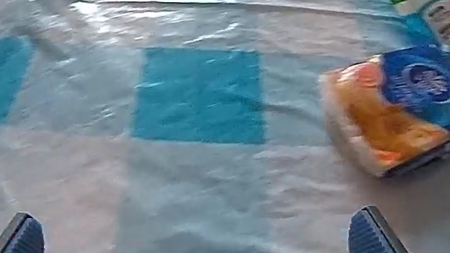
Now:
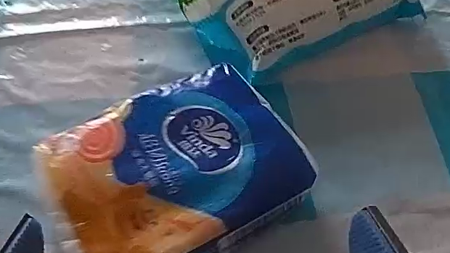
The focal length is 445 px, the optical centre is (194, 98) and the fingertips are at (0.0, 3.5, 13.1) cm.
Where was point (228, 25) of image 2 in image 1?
[425, 21]
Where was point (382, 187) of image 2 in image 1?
out of view
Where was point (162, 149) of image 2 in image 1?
[407, 86]
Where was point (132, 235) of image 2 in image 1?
[396, 136]
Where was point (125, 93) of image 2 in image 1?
[362, 55]
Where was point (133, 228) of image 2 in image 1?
[396, 132]
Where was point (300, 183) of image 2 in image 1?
out of view
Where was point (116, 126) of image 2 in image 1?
[378, 67]
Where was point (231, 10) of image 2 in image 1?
[428, 11]
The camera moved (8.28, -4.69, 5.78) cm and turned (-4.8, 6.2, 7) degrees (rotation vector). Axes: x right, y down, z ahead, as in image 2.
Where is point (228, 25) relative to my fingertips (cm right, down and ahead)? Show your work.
In image 1: (425, 21)
Lens distortion: too large to triangulate
Depth by eye ≈ 16.7 cm
Right of the camera = (x - centre x) · depth / focal length = (228 - 194) · 16.7 / 445 = 1.3 cm
Down from the camera = (y - centre y) · depth / focal length = (25 - 98) · 16.7 / 445 = -2.7 cm
Offset = (right, down, depth) - fingertips = (1.3, -2.7, 16.7) - (0.0, 3.5, 13.1) = (1.3, -6.2, 3.6) cm
Would the fingertips close on that exact spot? no
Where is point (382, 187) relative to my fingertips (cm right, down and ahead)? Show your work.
In image 1: out of view, so can't triangulate
Depth by eye ≈ 14.3 cm
Right of the camera ≈ 6.5 cm
Down from the camera ≈ 3.1 cm
Offset = (right, down, depth) - fingertips = (6.5, 3.1, 14.3) - (0.0, 3.5, 13.1) = (6.5, -0.4, 1.2) cm
Would the fingertips close on that exact spot? no
